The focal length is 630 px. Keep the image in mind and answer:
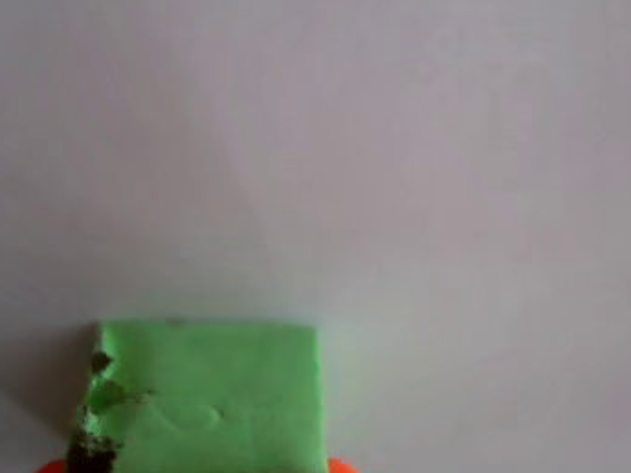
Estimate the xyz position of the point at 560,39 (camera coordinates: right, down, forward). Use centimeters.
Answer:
(3.8, -3.1, 10.1)

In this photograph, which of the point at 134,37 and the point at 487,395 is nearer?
the point at 134,37

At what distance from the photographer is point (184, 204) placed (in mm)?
105

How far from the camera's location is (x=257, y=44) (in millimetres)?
95

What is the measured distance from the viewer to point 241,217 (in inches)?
4.24

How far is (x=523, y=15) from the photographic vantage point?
0.098 meters

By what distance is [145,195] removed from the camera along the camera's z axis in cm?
10.4

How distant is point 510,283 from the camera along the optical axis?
0.120m

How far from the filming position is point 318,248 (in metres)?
0.112

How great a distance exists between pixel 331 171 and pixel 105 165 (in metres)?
0.037

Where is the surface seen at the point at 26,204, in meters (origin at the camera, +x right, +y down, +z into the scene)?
(-0.047, -0.005, 0.102)

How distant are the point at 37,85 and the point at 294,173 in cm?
4.2

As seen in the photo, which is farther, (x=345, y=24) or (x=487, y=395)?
(x=487, y=395)

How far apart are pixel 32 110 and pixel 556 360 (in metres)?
0.107

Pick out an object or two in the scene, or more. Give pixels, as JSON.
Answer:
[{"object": "green block", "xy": [211, 402]}]

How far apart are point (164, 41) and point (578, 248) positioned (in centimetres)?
8.1

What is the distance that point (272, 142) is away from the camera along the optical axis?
0.102 meters
